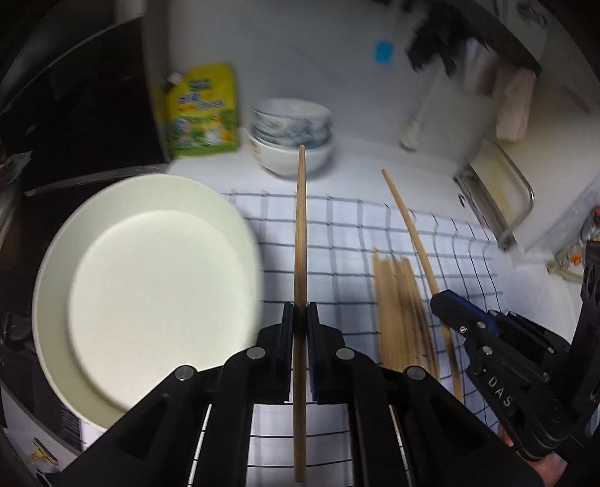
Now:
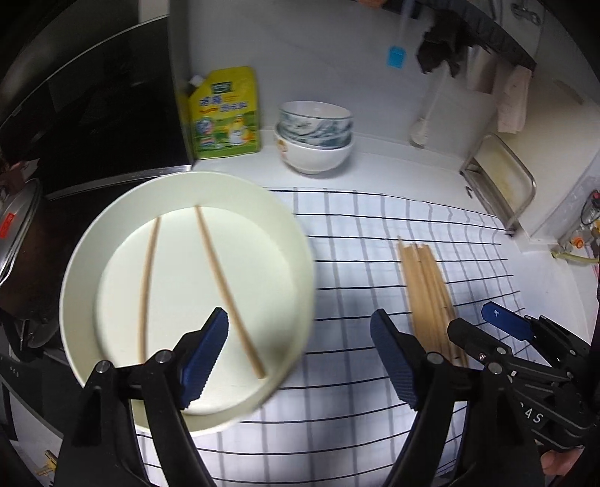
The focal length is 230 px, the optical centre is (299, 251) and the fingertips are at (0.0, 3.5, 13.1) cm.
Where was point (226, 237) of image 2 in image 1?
[186, 243]
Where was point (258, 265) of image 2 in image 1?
[214, 274]
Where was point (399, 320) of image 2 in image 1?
[364, 341]
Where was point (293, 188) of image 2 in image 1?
[263, 193]
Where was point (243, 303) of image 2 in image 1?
[194, 313]
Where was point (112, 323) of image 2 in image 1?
[81, 323]
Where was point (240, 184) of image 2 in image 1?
[201, 189]
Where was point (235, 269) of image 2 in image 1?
[191, 278]
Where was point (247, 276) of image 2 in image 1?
[202, 285]
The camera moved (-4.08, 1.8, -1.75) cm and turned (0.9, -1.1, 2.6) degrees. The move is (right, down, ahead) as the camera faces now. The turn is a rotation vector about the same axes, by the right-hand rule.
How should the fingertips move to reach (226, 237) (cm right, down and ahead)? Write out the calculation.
Same point in image 1: (186, 243)
Lens distortion: too large to triangulate
Estimated depth ~ 27.7 cm
Right of the camera ~ -9.2 cm
Down from the camera ~ -1.7 cm
From the fingertips = (right, down, depth) - fingertips = (-9.2, -1.7, 27.7) - (0.0, 3.5, 13.1) = (-9.2, -5.2, 14.6) cm
Between the fingers? no
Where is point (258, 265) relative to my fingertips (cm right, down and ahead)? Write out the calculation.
Same point in image 1: (214, 274)
Lens distortion: too large to triangulate
Estimated depth ~ 26.2 cm
Right of the camera = (x - centre x) * depth / focal length = (258 - 299) * 26.2 / 230 = -4.7 cm
Down from the camera = (y - centre y) * depth / focal length = (265 - 251) * 26.2 / 230 = 1.6 cm
From the fingertips = (right, down, depth) - fingertips = (-4.7, 1.6, 26.2) - (0.0, 3.5, 13.1) = (-4.7, -1.9, 13.1) cm
Between the fingers? no
